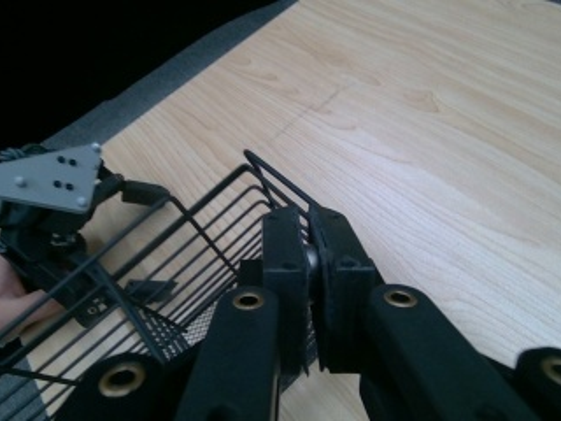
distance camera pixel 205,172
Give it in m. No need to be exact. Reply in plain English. Pixel 205,172 has a depth from the camera of 0.37 m.
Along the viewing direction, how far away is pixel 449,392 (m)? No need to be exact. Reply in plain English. The distance from the camera to pixel 449,392 is 0.05 m.
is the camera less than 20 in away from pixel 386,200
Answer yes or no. Yes.
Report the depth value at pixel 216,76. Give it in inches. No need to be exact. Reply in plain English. Pixel 216,76 sits 17 in from the camera.
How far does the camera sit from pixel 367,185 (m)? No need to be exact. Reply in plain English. Measured from the camera, pixel 367,185 is 0.33 m away.
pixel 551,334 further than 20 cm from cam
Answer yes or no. Yes.
